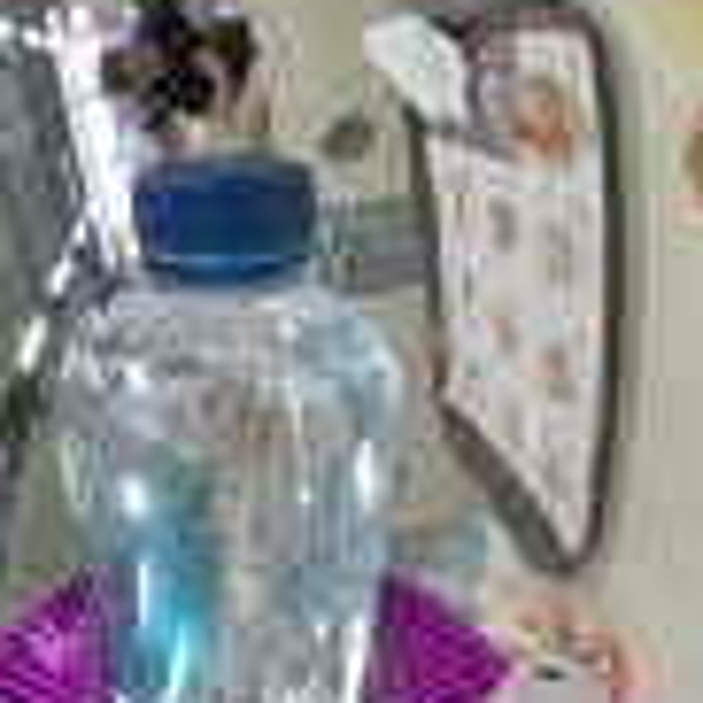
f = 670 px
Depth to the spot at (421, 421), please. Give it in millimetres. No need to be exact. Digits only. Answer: 885
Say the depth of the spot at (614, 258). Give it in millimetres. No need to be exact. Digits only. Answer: 356
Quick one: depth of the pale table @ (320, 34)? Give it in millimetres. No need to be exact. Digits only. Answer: 666
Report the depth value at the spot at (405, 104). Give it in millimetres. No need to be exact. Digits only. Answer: 581
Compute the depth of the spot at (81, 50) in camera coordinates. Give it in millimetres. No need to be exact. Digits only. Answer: 6533
